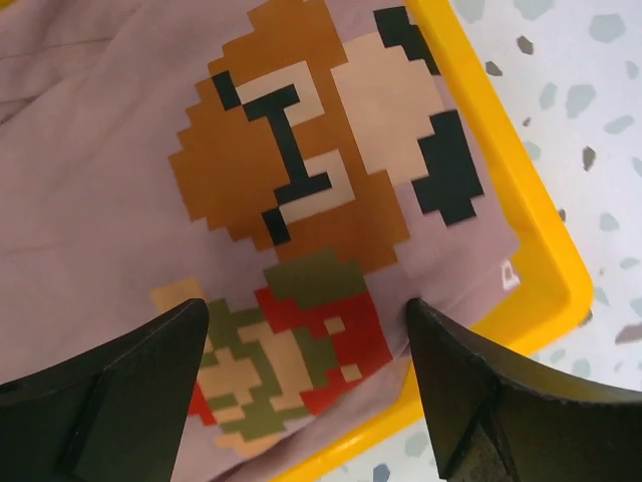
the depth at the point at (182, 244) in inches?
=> 6.3 inches or so.
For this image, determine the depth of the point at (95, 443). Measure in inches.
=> 3.0 inches, roughly.
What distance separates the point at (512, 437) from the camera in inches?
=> 2.7 inches from the camera.
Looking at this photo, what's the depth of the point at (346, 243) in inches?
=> It's about 5.9 inches away.
